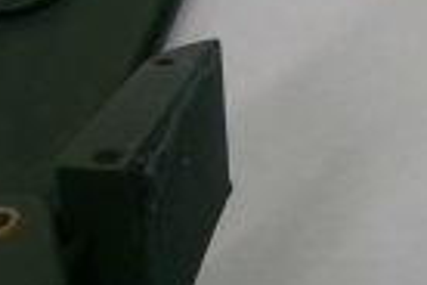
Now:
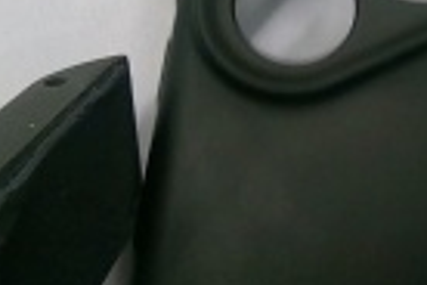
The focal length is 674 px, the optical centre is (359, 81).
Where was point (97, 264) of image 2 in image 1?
on the gripper
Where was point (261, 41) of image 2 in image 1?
out of view
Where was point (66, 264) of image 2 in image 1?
on the gripper
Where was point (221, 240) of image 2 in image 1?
out of view
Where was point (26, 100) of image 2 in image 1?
on the gripper
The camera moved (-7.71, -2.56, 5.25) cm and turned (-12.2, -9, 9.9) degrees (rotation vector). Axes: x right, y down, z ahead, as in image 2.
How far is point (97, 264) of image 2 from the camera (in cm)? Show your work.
Match in image 1: it moves with the camera, so can't triangulate
Estimated depth ≈ 7.8 cm
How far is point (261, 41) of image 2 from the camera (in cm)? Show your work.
Match in image 1: out of view, so can't triangulate
Estimated depth ≈ 11.0 cm
